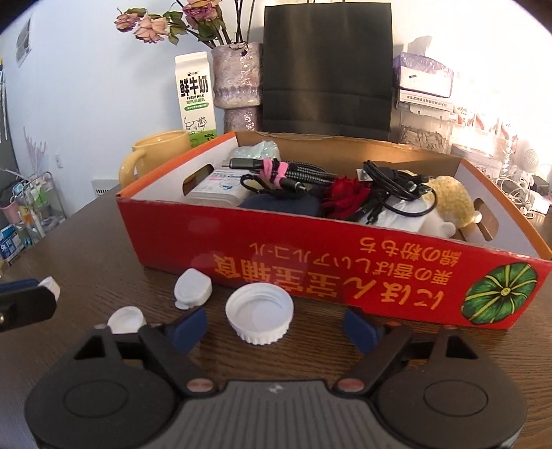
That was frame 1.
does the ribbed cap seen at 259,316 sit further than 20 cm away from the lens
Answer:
no
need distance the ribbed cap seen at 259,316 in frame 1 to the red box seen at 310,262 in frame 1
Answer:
4 cm
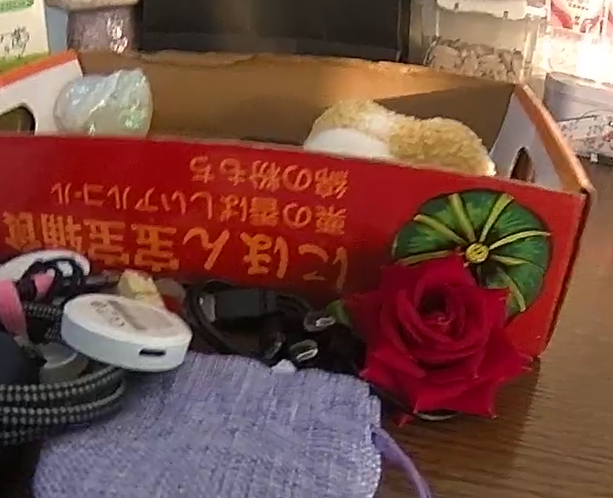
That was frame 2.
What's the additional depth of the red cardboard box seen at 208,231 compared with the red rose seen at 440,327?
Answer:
5 cm
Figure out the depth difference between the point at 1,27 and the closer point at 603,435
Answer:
38 cm
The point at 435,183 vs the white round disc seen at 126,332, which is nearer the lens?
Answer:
the white round disc seen at 126,332
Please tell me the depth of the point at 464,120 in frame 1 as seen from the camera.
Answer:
37 cm
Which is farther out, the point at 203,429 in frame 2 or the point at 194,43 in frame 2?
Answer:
the point at 194,43 in frame 2
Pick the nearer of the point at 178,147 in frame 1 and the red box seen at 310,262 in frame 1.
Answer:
the red box seen at 310,262 in frame 1
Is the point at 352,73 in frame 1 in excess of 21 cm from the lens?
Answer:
yes
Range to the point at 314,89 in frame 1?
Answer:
42 cm
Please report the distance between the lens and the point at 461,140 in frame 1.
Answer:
40 cm
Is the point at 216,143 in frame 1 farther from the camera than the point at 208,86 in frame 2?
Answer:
no
